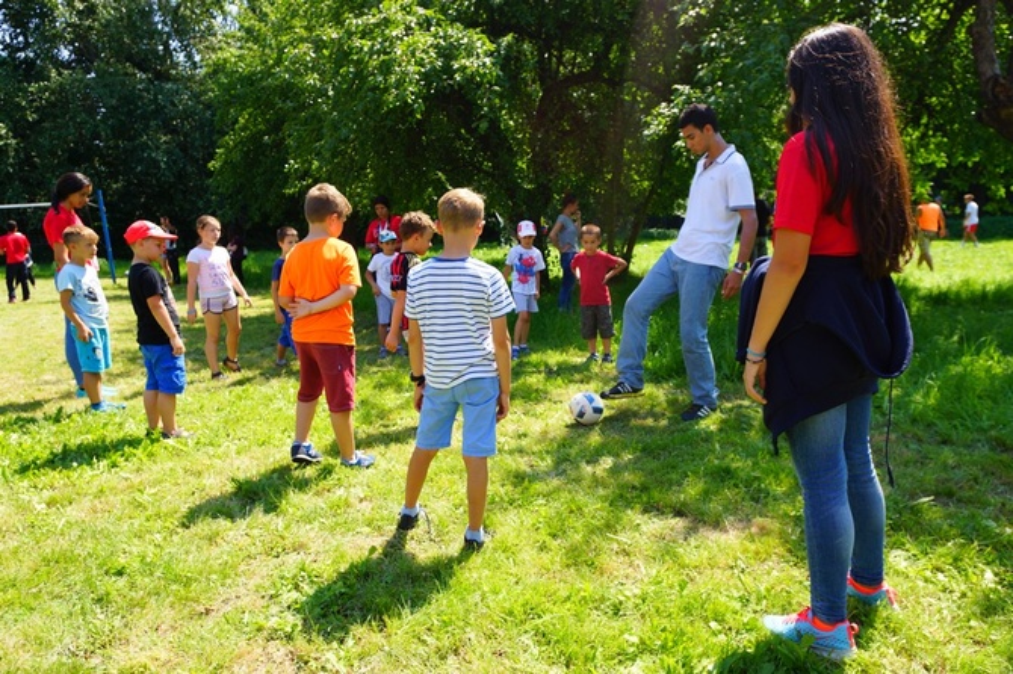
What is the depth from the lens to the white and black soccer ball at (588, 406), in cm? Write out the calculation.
Edges: (569, 408), (604, 408)
Physical size across the view ≈ 26.7 cm
Size in the image = 604 − 569 = 35 px
Focal length ≈ 740 px
Distance = focal length × physical size / size in the image = 740 × 26.7 / 35 = 564.5 cm
